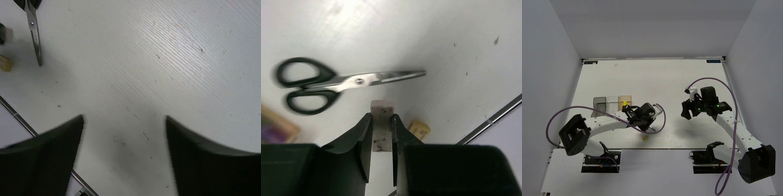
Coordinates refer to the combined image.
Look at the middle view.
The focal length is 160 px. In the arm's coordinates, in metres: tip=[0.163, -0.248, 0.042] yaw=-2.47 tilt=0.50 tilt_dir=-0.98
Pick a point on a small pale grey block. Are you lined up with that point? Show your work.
Small pale grey block: at (382, 109)
Going straight down, the gripper lands at: (382, 101)
Error right in the image ≈ -0.001 m
Error up in the image ≈ 0.011 m, after correcting for the viewing angle (in raw pixels, the point is below the landing spot)
Image right, in the arm's axes = (cos(yaw), sin(yaw)) = (cos(-2.47), sin(-2.47)) = (-0.783, -0.622)
Image up, in the arm's axes = (-sin(yaw), cos(yaw)) = (0.622, -0.783)
Move = error right * image right + error up * image up = -0.001 * (-0.783, -0.622) + 0.011 * (0.622, -0.783) = (0.008, -0.008) m
New position = tip + move = (0.163, -0.248) + (0.008, -0.008) = (0.171, -0.256) m
Length of the move = sqrt(0.008^2 + (-0.008)^2) = 0.011 m
Lined up (within 0.02 m)? 0.011 < 0.02, so yes
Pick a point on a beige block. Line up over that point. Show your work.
Beige block: at (419, 129)
Going straight down, the gripper lands at: (382, 101)
Error right in the image ≈ 0.042 m
Error up in the image ≈ -0.032 m
Image right, in the arm's axes = (cos(yaw), sin(yaw)) = (cos(-2.47), sin(-2.47)) = (-0.783, -0.622)
Image up, in the arm's axes = (-sin(yaw), cos(yaw)) = (0.622, -0.783)
Move = error right * image right + error up * image up = 0.042 * (-0.783, -0.622) + (-0.032) * (0.622, -0.783) = (-0.053, -0.001) m
New position = tip + move = (0.163, -0.248) + (-0.053, -0.001) = (0.110, -0.249) m
Length of the move = sqrt((-0.053)^2 + (-0.001)^2) = 0.053 m
Lined up before the move (within 0.02 m)? 0.053 >= 0.02, so no
